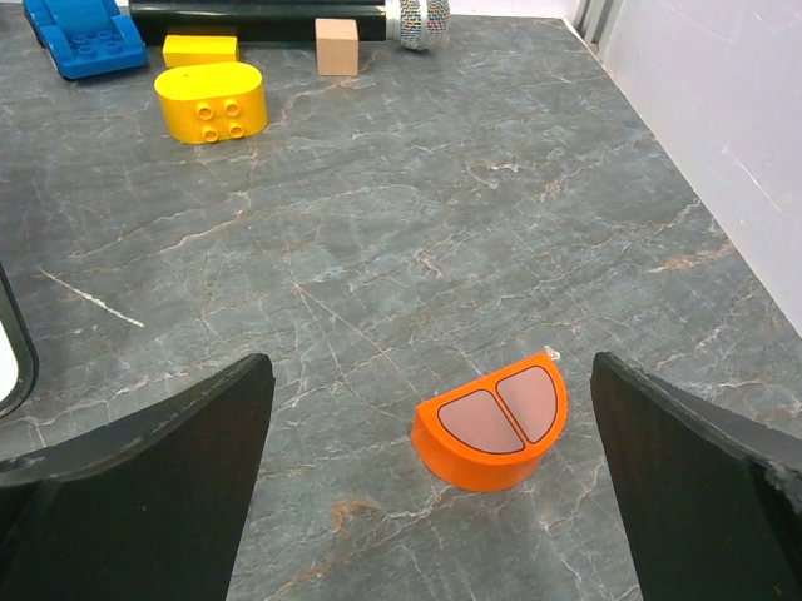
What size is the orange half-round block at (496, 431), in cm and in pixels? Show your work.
True span ≈ 6.4 cm
Opposite edges: (424, 463), (567, 401)
Apparent span = √((567 − 424)² + (463 − 401)²) = 156 px
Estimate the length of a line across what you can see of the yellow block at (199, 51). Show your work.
True span ≈ 5.1 cm
Opposite edges: (163, 51), (237, 51)
Apparent span = 237 − 163 = 74 px
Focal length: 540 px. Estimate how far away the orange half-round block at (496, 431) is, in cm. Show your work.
Depth = focal length × true span ÷ apparent span = 540 × 6.4 ÷ 156 = 22.2 cm
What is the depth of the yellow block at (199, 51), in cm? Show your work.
Depth = focal length × true span ÷ apparent span = 540 × 5.1 ÷ 74 = 37.2 cm
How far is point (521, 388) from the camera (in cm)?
22.3
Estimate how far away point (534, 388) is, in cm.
22.4
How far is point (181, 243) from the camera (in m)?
0.29
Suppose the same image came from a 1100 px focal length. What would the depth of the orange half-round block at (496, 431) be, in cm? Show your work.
Depth = focal length × true span ÷ apparent span = 1100 × 6.4 ÷ 156 = 45.1 cm
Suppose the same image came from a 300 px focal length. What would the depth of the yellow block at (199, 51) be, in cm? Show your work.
Depth = focal length × true span ÷ apparent span = 300 × 5.1 ÷ 74 = 20.7 cm
